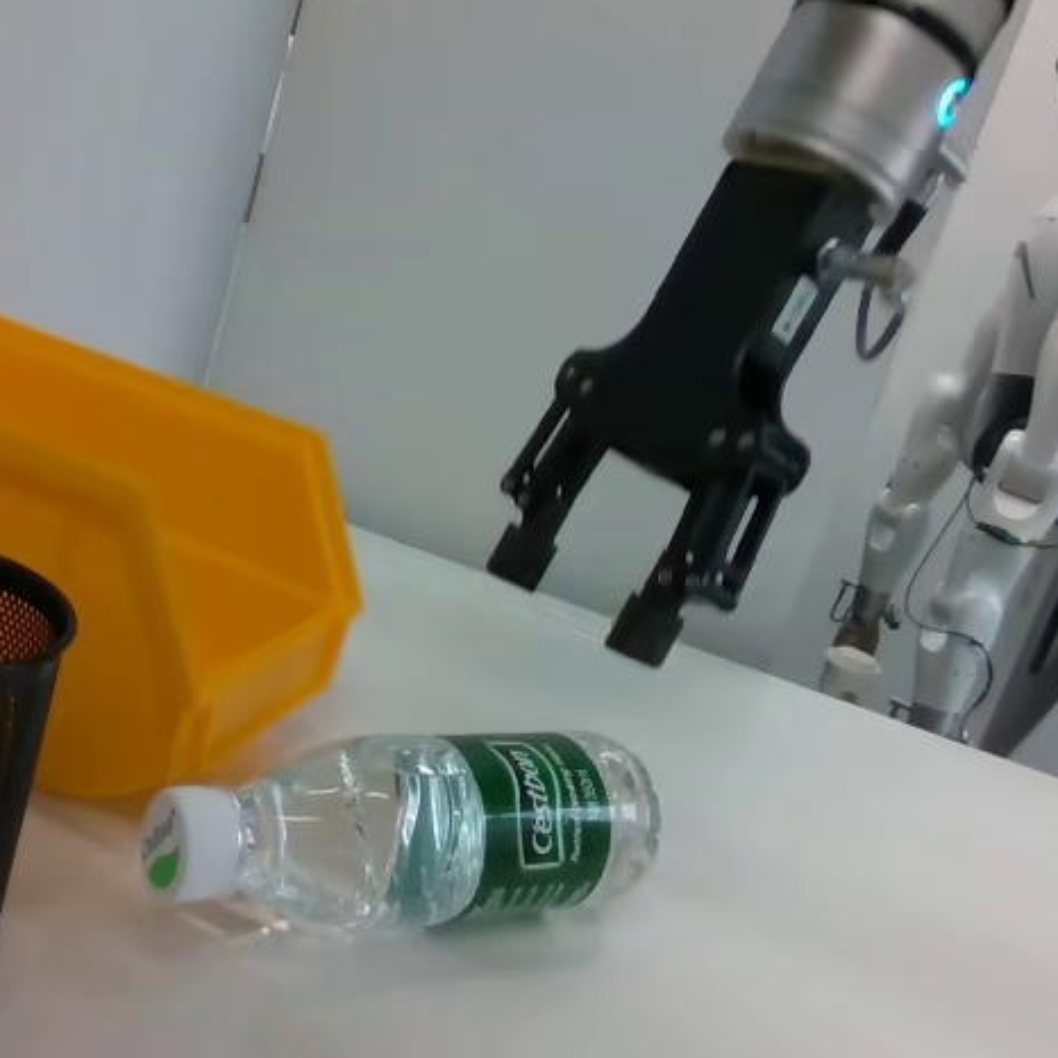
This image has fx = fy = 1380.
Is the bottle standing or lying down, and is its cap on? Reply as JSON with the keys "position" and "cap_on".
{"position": "lying down", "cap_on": true}

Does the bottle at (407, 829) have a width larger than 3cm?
yes

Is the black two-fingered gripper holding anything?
No, there is nothing between the gripper's fingers.

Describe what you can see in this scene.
A clear plastic bottle with a green label and a white cap lies on a white table, near a yellow-orange plastic bin and part of a black mesh container. A black two-fingered robot gripper hangs above the table. More white robot arms can be seen in the background on the right.

